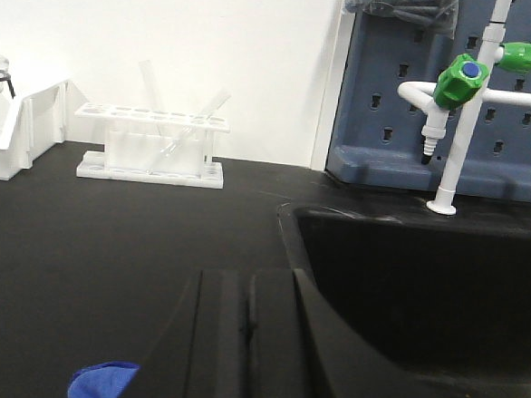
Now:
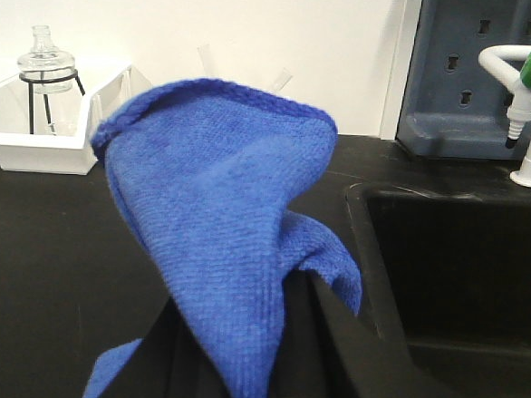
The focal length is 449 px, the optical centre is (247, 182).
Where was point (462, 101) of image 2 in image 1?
[384, 137]
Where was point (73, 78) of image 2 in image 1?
[5, 81]
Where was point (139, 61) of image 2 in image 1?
[78, 77]
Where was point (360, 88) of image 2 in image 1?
[293, 120]
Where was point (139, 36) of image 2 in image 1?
[79, 51]
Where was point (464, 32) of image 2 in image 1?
[385, 74]
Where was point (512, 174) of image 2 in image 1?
[428, 203]
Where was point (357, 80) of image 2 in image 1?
[291, 112]
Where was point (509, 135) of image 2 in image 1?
[424, 152]
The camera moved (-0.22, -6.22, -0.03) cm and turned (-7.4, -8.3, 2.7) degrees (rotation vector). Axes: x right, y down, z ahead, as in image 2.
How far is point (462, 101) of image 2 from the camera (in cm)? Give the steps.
Match in image 1: (384, 137)
Lens distortion: small
Corrected for the turn = (384, 137) rotated by (7.4, 8.3, -2.7) degrees = (459, 64)
Parallax in y = 64 - 101 = -37 px
Pixels from centre = 64 - 182 = -118 px
Depth = (focal length * move down - pixels from centre * move ahead) / parallax = (449 * (-6.22) - (-118) * (-0.03)) / (-37) = (-2792.78 - 3.54) / (-37) = -2796.32 / (-37) = 75.6 cm
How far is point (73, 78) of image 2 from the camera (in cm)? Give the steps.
Match in image 1: (5, 81)
Lens distortion: small
Corrected for the turn = (5, 81) rotated by (7.4, 8.3, -2.7) degrees = (71, 37)
Parallax in y = 37 - 78 = -41 px
Pixels from centre = 37 - 182 = -145 px
Depth = (focal length * move down - pixels from centre * move ahead) / parallax = (449 * (-6.22) - (-145) * (-0.03)) / (-41) = (-2792.78 - 4.35) / (-41) = -2797.13 / (-41) = 68.2 cm
